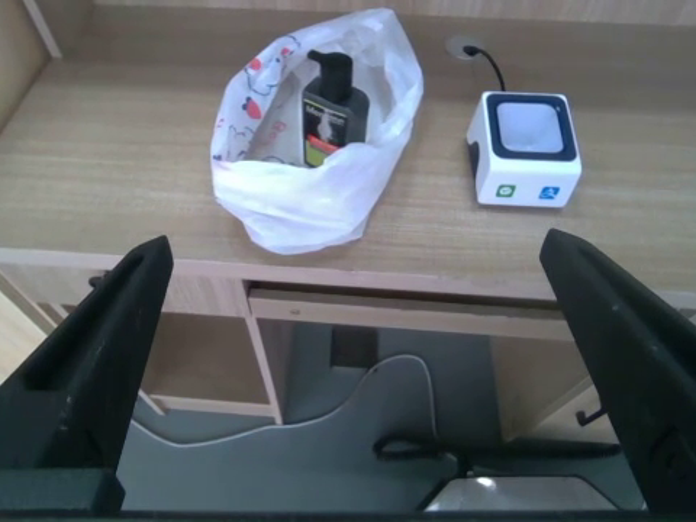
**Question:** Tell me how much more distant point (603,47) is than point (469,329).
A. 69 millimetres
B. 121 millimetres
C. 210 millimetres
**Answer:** B

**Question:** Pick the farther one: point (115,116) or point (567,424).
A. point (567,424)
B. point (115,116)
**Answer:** A

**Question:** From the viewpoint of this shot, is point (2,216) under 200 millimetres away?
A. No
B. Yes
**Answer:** A

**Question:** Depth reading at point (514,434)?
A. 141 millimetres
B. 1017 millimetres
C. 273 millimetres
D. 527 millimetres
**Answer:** B

